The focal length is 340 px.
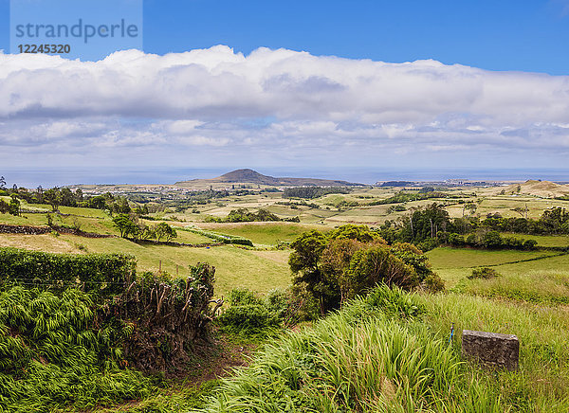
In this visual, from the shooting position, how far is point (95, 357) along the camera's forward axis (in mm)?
8016

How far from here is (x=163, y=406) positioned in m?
7.16

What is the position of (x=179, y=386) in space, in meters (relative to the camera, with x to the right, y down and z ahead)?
(-2.66, 4.56, 8.53)

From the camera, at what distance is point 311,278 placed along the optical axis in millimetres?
20062

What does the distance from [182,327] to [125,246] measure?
21.0 meters

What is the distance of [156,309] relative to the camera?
938 centimetres

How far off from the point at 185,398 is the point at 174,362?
162 centimetres

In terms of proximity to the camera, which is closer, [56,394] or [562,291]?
[56,394]

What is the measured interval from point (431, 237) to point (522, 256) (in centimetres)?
2174

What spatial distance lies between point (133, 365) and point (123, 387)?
2.72 feet

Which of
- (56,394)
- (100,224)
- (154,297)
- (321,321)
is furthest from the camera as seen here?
(100,224)

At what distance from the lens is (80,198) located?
74125 mm

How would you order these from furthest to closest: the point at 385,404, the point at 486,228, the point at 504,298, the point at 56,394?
1. the point at 486,228
2. the point at 504,298
3. the point at 56,394
4. the point at 385,404

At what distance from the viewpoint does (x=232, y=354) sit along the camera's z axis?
10844mm

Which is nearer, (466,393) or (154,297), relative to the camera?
(466,393)

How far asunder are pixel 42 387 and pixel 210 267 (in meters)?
5.64

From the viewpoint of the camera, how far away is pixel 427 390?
364 centimetres

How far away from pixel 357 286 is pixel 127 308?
848 cm

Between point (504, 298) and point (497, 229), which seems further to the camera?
point (497, 229)

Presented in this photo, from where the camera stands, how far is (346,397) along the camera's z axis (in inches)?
143

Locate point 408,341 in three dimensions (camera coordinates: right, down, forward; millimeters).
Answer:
(1536, 1678, 4176)

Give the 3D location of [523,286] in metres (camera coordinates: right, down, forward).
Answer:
(8.57, 2.87, 12.04)

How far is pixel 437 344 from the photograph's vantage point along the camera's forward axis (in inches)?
174
